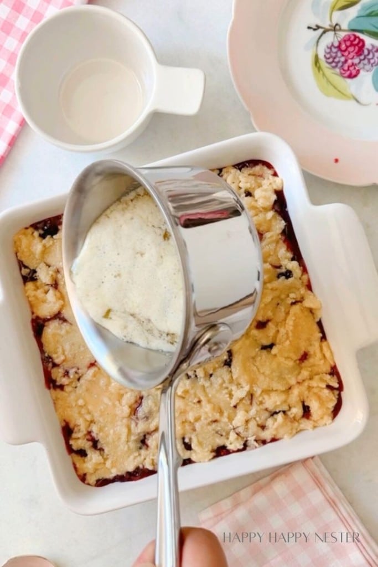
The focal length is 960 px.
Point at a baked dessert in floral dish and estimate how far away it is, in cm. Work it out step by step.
Position in the image: (209, 394)
Edge pixels: (50, 392), (322, 328)
Size in pixels = √((322 - 50)² + (392 - 328)²) = 279 px
Physical size ≈ 18.6 cm
Distance from the camera = focal length × physical size / size in pixels = 960 × 18.6 / 279 = 64.0 cm
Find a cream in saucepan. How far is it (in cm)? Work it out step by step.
Position in the image: (132, 274)
Edge pixels: (118, 200), (148, 348)
Size in pixels = √((148 - 118)² + (348 - 200)²) = 151 px
Physical size ≈ 9.2 cm
Distance from the camera = focal length × physical size / size in pixels = 960 × 9.2 / 151 = 58.5 cm
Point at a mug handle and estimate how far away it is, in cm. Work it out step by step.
Position in the image: (178, 90)
Edge pixels: (151, 101), (204, 81)
Size in pixels = √((204 - 151)² + (101 - 81)²) = 57 px
Physical size ≈ 3.7 cm
Distance from the camera = focal length × physical size / size in pixels = 960 × 3.7 / 57 = 62.3 cm
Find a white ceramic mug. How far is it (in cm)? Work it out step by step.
Position in the image: (97, 80)
Edge pixels: (17, 68), (202, 96)
Size in pixels = √((202 - 17)² + (96 - 68)²) = 187 px
Physical size ≈ 13.2 cm
Distance from the camera = focal length × physical size / size in pixels = 960 × 13.2 / 187 = 67.8 cm
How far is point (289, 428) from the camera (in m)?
0.633
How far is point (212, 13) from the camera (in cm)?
70.0
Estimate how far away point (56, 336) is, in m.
0.650
